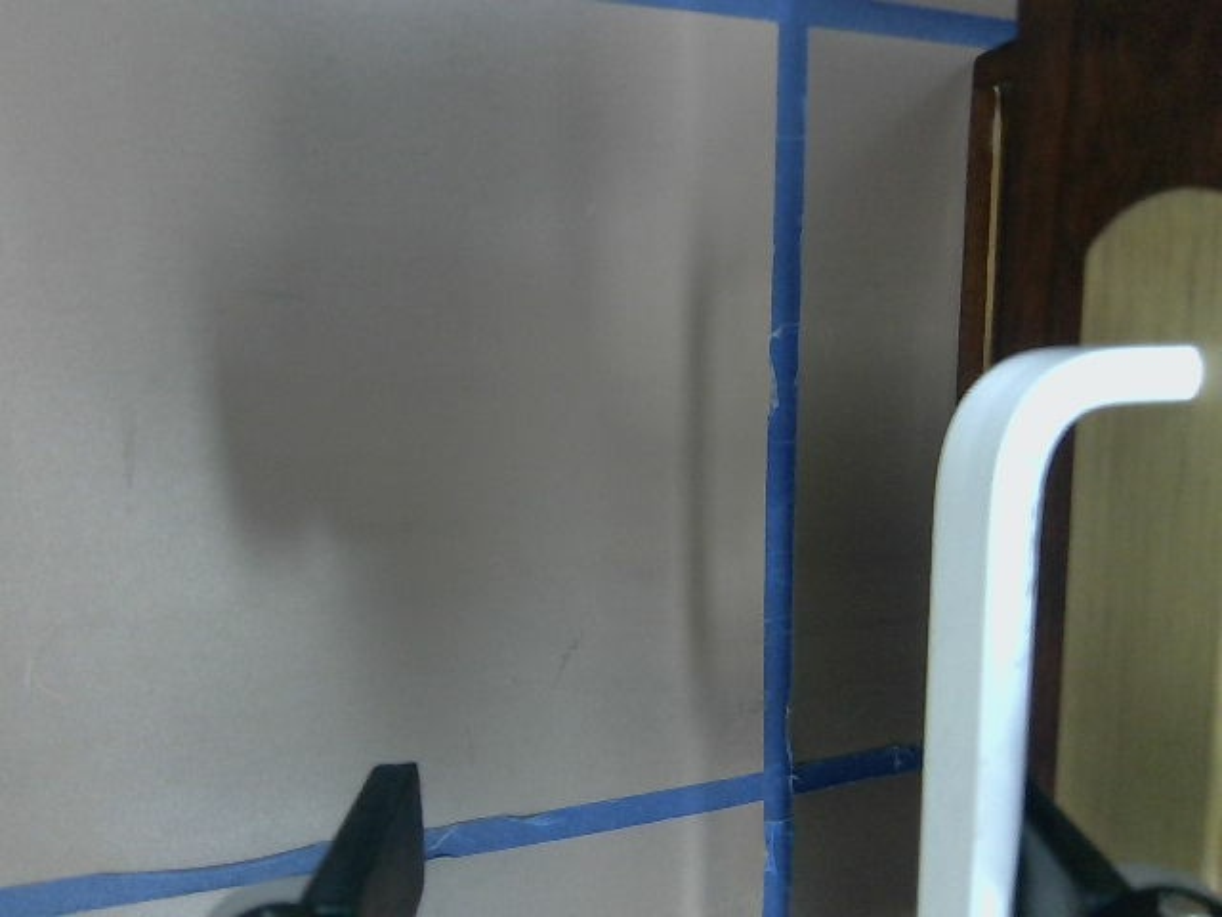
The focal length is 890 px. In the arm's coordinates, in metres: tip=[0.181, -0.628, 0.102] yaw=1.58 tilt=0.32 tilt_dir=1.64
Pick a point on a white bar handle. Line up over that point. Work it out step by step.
White bar handle: pixel (1012, 419)
Going straight down, the gripper lands at: (548, 626)
Offset right in the image ≈ 0.051 m
Offset up in the image ≈ 0.065 m
Image right, in the arm's axes = (cos(yaw), sin(yaw)) = (cos(1.58), sin(1.58)) = (-0.009, 1.000)
Image up, in the arm's axes = (-sin(yaw), cos(yaw)) = (-1.000, -0.009)
Move = offset right × image right + offset up × image up = 0.051 × (-0.009, 1.000) + 0.065 × (-1.000, -0.009) = (-0.065, 0.050) m
Goal = tip + move = (0.181, -0.628) + (-0.065, 0.050) = (0.116, -0.578) m
Length of the move = √((-0.065)² + 0.050²) = 0.082 m
Already lined up (within 0.02 m)? 0.082 ≥ 0.02, so no
